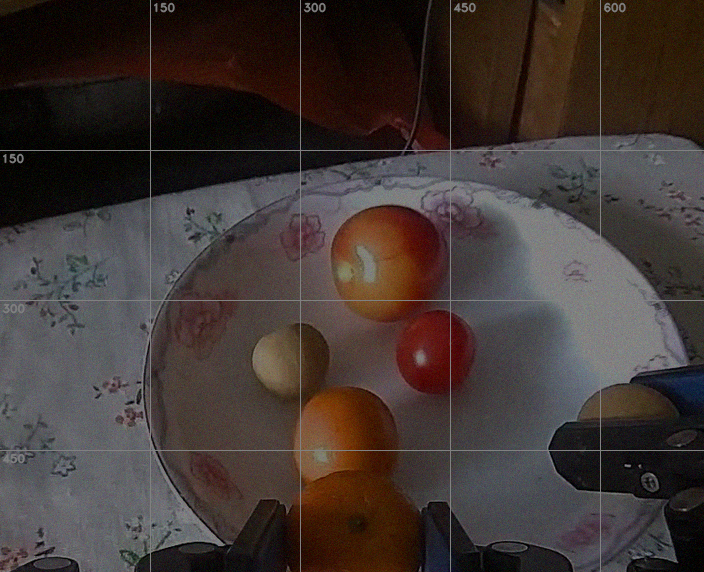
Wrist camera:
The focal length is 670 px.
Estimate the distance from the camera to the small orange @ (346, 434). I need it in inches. 7.2
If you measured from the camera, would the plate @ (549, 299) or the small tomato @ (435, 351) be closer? small tomato
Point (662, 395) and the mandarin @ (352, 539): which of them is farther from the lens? point (662, 395)
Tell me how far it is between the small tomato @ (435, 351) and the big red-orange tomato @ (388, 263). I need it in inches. 1.4
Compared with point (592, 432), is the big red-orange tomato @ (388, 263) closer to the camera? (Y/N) N
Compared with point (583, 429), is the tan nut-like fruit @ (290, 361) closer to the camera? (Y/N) N
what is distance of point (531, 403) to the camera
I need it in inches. 8.8
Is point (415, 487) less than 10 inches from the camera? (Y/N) Y
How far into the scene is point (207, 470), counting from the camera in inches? 7.3
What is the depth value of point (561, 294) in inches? 9.8
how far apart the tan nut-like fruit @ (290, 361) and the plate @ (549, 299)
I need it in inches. 4.1
